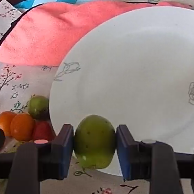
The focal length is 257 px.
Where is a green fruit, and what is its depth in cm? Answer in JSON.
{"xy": [95, 142], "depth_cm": 13.7}
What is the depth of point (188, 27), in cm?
27.5
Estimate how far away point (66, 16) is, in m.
0.375
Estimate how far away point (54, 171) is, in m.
0.092
